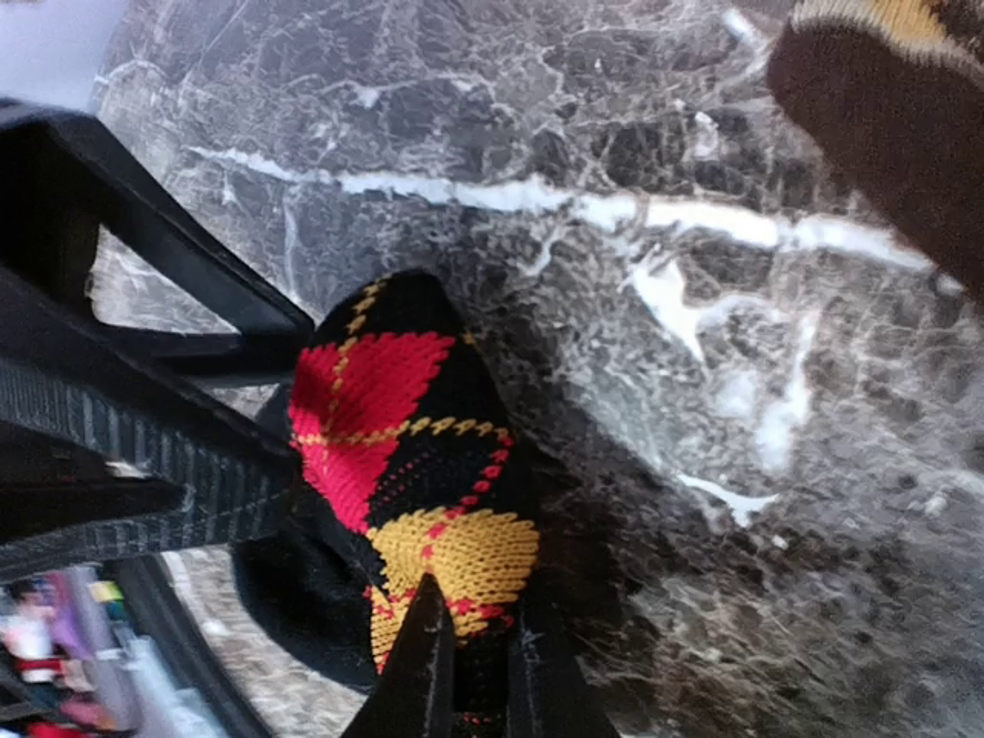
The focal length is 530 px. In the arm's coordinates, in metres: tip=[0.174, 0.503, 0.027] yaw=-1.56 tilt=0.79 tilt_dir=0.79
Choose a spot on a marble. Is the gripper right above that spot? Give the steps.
Marble: pixel (735, 369)
Where the gripper would land: (517, 611)
Error right in the picture ≈ 0.045 m
Error up in the picture ≈ 0.050 m
Picture right, in the arm's axes = (cos(yaw), sin(yaw)) = (cos(-1.56), sin(-1.56)) = (0.011, -1.000)
Picture up, in the arm's axes = (-sin(yaw), cos(yaw)) = (1.000, 0.011)
Move = error right × picture right + error up × picture up = 0.045 × (0.011, -1.000) + 0.050 × (1.000, 0.011) = (0.050, -0.044) m
New position = tip + move = (0.174, 0.503) + (0.050, -0.044) = (0.224, 0.459) m
Distance to move = √(0.050² + (-0.044)²) = 0.067 m
Lined up (within 0.02 m)? 0.067 ≥ 0.02, so no
